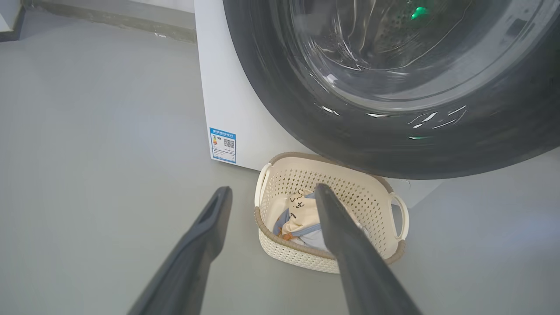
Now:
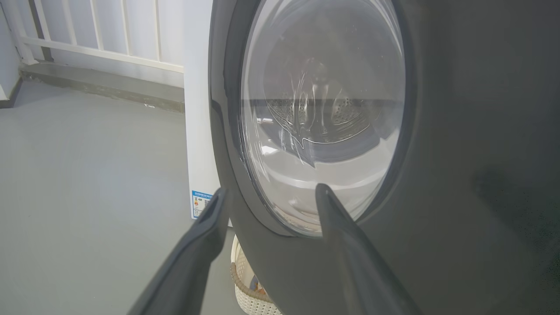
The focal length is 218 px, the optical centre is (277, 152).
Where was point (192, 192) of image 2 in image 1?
[210, 130]
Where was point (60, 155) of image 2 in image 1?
[71, 90]
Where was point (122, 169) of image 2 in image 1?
[136, 105]
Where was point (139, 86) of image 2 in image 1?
[147, 12]
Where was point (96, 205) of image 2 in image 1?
[112, 142]
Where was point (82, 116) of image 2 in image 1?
[91, 47]
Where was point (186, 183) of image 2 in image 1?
[204, 121]
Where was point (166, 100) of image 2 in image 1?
[178, 28]
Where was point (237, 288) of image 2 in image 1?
[261, 232]
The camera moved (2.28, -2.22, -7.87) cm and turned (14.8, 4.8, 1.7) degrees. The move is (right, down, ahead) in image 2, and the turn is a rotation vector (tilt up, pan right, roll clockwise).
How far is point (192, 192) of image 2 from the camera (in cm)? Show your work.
Match in image 1: (210, 130)
Lens distortion: small
Without the rotation = (210, 130) rotated by (-14.8, -4.8, -1.7) degrees = (189, 189)
Disparity in x = 189 - 192 = -3 px, too small to triangulate
Depth ≈ 57.5 cm
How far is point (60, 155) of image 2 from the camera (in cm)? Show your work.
Match in image 1: (71, 90)
Lens distortion: too large to triangulate
Depth ≈ 76.5 cm
